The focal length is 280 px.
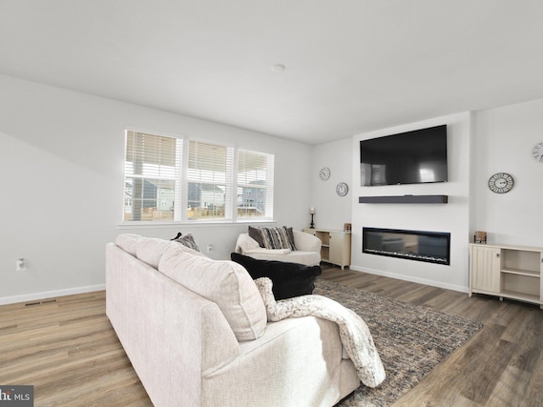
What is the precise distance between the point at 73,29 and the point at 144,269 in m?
2.11

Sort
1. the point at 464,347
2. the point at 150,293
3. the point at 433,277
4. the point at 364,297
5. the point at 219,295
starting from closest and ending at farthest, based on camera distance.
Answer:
the point at 219,295
the point at 150,293
the point at 464,347
the point at 364,297
the point at 433,277

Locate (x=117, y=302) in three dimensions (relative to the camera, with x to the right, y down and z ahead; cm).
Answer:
(-124, 80, 229)

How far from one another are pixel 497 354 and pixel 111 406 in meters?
2.81

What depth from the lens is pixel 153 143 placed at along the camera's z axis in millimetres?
4232

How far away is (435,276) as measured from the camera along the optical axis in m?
4.31

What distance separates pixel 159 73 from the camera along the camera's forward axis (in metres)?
3.07

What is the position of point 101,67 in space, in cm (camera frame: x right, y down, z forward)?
(-176, -142, 295)

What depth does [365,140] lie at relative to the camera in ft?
16.8

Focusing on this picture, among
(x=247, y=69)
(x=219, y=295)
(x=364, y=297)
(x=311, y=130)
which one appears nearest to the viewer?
(x=219, y=295)

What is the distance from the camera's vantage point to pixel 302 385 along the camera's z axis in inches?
55.1

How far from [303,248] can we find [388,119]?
8.30 feet

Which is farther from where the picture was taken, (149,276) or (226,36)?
(226,36)

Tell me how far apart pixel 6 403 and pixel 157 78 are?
2998 mm

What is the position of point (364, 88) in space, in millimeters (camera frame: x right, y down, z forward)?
(1094, -1364, 3335)

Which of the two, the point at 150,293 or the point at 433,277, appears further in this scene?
the point at 433,277

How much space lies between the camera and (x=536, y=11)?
2.02 meters

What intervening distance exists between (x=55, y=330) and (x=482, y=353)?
3669mm

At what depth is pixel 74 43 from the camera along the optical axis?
2.52 m

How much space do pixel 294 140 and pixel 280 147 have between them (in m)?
0.41

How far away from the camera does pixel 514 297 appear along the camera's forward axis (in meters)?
3.46

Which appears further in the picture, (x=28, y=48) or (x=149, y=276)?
(x=28, y=48)

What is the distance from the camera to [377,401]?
1693 millimetres
